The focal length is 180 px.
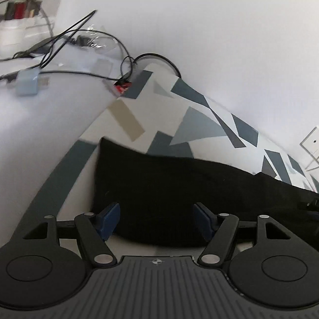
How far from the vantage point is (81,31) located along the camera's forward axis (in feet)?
1.252

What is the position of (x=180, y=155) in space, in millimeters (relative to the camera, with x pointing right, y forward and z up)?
(32, 281, 6)

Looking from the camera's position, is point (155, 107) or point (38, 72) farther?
point (155, 107)

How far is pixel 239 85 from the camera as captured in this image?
0.443 metres

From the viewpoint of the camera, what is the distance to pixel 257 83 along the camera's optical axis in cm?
42.5

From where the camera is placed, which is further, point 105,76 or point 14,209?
point 105,76

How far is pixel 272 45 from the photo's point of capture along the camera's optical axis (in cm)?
34.0

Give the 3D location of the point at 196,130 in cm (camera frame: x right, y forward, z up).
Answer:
(7.0, 34.4, 5.6)

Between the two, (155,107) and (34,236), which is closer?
(34,236)

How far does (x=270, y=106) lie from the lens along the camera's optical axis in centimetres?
45.9

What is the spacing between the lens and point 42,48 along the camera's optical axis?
0.319 meters

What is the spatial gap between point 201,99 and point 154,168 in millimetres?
312

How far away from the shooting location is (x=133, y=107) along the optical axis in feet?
1.037

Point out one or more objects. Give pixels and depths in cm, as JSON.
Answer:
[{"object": "black garment", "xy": [180, 186], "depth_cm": 22.2}, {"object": "small grey adapter", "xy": [27, 81], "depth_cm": 17.4}]

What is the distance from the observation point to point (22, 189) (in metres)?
0.130

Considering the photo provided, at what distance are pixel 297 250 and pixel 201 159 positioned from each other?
0.243 m

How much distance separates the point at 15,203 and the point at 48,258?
108 millimetres

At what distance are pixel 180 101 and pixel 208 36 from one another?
0.197 metres
